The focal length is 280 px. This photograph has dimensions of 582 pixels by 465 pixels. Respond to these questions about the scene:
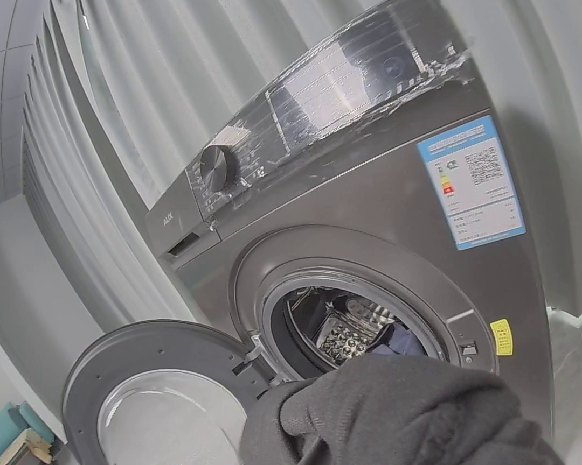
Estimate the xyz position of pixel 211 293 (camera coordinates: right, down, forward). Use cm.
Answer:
(-15.1, 11.0, 51.9)

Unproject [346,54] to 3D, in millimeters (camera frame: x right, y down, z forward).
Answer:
(42, -161, 231)

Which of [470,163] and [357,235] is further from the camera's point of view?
[357,235]

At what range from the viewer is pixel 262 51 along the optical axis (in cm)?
87.7

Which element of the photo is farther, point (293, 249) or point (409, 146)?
point (293, 249)

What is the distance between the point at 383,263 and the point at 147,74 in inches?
48.77

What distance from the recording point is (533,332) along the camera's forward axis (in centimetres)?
21.2

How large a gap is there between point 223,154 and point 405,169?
20.9cm

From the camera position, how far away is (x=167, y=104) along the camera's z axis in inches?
42.31

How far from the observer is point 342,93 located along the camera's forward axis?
24.0cm

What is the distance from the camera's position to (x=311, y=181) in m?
0.299

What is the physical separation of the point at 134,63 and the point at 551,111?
4.740 feet

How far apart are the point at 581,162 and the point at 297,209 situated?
70.1 centimetres

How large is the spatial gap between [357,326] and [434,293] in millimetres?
514

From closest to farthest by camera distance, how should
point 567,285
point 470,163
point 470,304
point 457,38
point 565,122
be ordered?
point 457,38
point 470,163
point 470,304
point 565,122
point 567,285

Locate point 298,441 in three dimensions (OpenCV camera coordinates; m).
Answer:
(-0.001, 0.072, 0.081)

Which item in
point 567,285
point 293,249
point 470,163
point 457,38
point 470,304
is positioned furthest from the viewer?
point 567,285

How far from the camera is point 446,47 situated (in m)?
0.177

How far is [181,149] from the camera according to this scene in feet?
3.798

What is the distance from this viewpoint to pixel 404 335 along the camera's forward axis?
52.7cm

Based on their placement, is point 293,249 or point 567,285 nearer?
point 293,249

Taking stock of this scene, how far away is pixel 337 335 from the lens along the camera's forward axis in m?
0.755

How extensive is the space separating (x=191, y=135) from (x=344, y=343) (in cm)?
96.1
